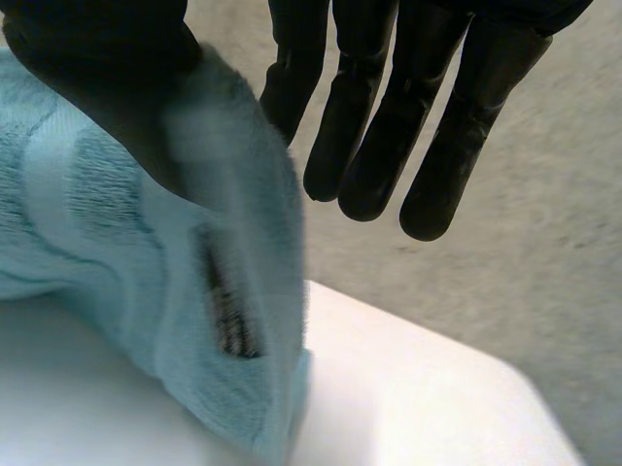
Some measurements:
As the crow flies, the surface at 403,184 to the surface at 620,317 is 37.4 centimeters.
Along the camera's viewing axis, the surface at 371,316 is 59.9 centimeters out.
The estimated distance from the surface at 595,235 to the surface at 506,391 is 26.0 centimeters.
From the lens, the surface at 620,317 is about 56.1 centimeters away.
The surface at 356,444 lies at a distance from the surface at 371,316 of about 24.4 centimeters.
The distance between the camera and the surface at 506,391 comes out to 51.3 centimeters.
